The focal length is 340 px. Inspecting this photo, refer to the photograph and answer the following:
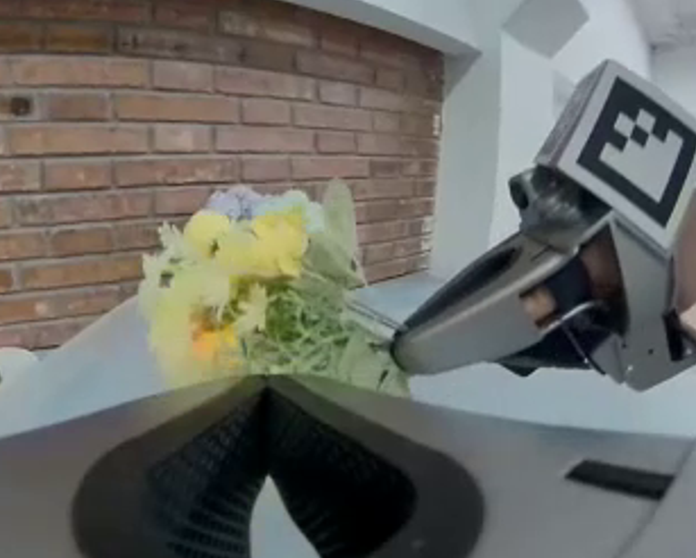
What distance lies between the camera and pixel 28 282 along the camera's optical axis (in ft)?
1.356

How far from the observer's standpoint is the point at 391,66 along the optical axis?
2.559 ft

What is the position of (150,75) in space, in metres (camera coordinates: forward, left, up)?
(0.433, 0.317, 0.337)

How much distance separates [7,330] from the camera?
41.1 centimetres

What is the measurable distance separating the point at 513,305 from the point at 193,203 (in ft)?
1.833

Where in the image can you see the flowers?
(243, 293)

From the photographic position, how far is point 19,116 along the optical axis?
31.7cm

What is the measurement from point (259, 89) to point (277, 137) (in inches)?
4.11

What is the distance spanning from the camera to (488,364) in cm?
66.6

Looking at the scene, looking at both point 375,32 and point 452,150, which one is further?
point 452,150

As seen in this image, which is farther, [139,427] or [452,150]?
[452,150]

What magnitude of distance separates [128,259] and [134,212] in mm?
90

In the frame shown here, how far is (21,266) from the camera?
1.304ft

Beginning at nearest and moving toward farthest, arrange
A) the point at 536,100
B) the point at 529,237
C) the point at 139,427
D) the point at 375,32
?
the point at 139,427 → the point at 529,237 → the point at 375,32 → the point at 536,100

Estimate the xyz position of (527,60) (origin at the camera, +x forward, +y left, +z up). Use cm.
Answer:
(87.4, -56.9, 60.4)

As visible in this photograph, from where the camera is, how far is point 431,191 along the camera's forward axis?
1.038 meters

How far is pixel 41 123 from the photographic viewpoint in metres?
0.345

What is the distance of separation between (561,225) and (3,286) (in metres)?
0.707
